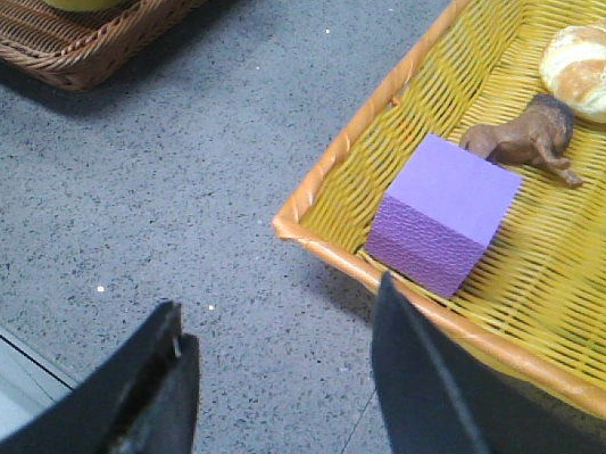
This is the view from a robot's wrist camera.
what's the forward distance to the purple block from the fingertips along the tool axis
Answer:
18.5 cm
What's the left/right, up/down, in/out move that gets the jaws onto the bread roll?
Answer:
22.5 cm right, 0.8 cm up and 32.1 cm forward
What's the distance between the gripper's fingertips and the yellow woven basket at x=545, y=311?
Answer:
27.6 cm
The gripper needs to line up with the purple block; what side-to-side move does that take?
Answer:
9.1 cm right
